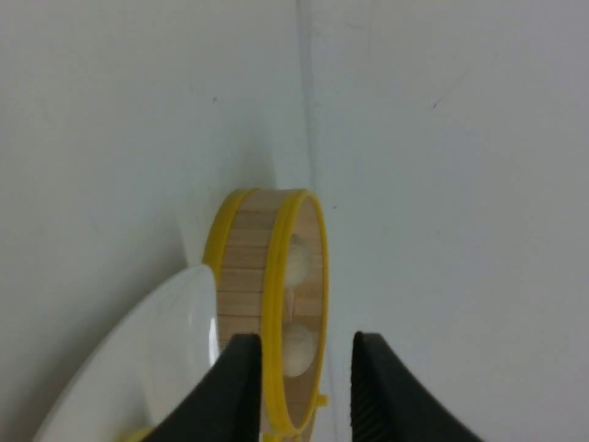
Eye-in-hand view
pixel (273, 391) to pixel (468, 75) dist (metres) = 0.54
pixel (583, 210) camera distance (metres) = 0.81
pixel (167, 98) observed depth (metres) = 0.36
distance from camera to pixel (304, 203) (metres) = 0.51
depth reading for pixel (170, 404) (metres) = 0.35
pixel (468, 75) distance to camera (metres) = 0.78
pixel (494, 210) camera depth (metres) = 0.84
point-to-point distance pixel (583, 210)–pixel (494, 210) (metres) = 0.12
